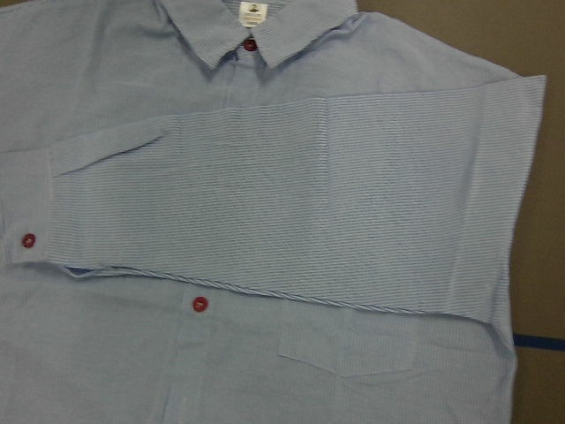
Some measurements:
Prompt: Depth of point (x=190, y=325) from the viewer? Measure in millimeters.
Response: 346

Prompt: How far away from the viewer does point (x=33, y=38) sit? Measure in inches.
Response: 15.2

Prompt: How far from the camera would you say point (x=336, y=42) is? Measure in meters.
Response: 0.380

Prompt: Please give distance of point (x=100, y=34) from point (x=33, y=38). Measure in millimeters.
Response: 65

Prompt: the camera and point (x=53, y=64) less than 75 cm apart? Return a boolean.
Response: true

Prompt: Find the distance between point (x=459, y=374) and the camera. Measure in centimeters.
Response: 33.9

